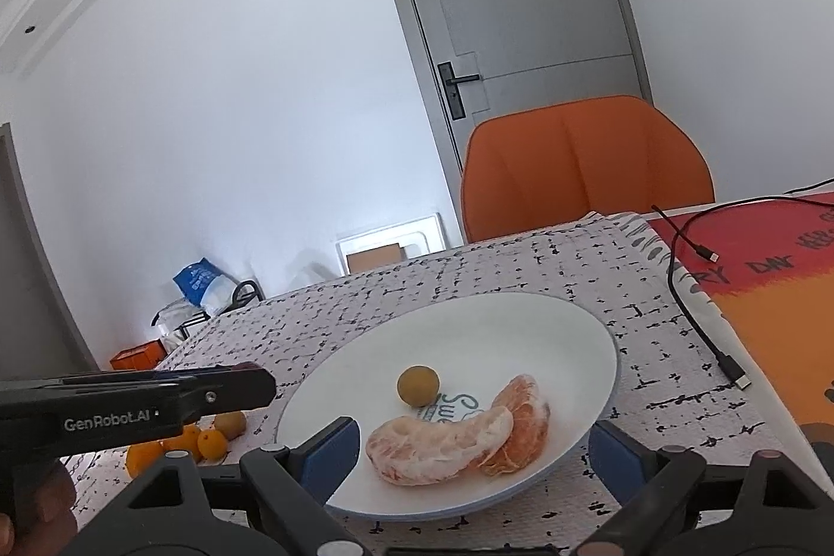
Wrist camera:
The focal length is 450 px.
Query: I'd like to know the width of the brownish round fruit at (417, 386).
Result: 0.027 metres
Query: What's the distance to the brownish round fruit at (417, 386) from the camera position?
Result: 0.280 metres
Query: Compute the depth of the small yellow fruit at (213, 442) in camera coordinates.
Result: 0.288 metres
